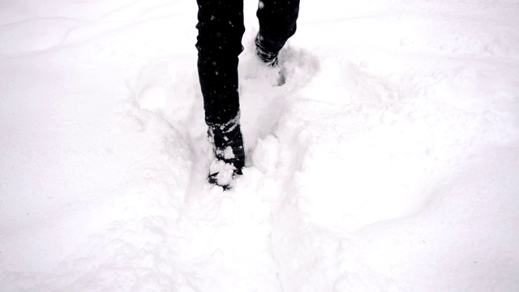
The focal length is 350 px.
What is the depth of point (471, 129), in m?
0.967
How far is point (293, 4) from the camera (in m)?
1.060
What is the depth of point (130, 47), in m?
1.367
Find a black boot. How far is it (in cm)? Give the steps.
Location: (226, 153)
Endpoints: (224, 189), (228, 122)
Size in pixels = √((228 - 224)² + (189 - 122)²) = 67 px
Physical size ≈ 20.0 cm
Depth = focal length × physical size / size in pixels = 350 × 20.0 / 67 = 104.5 cm
